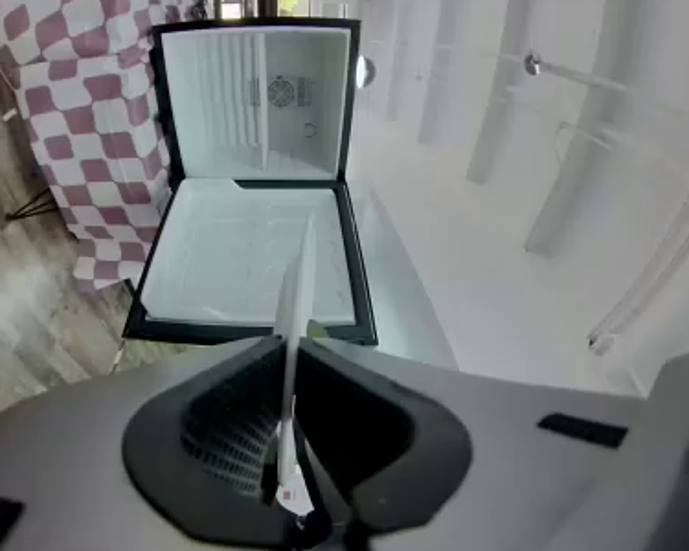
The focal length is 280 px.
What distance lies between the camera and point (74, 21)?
8.46 inches

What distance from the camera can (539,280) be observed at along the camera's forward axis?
8.485ft

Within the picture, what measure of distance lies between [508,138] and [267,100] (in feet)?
10.405

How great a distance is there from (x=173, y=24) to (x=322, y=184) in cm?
51.3

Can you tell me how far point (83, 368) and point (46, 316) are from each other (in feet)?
1.336

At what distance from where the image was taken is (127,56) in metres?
0.311

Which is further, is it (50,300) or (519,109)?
(519,109)

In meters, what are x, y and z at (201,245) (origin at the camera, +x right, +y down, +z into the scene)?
(-0.294, -0.054, 0.522)

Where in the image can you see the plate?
[296, 327]

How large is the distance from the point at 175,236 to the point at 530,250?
3.272m

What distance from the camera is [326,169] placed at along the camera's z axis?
71.3 centimetres

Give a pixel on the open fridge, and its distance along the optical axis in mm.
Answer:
[254, 105], 680 mm

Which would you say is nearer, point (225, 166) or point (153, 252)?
point (153, 252)

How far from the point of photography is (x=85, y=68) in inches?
11.20

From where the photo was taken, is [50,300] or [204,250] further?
[50,300]

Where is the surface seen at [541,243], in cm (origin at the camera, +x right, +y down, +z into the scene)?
(203.7, -23.6, 267.5)

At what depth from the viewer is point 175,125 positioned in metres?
0.508

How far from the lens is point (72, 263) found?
95.5 centimetres

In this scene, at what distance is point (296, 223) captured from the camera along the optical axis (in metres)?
0.601
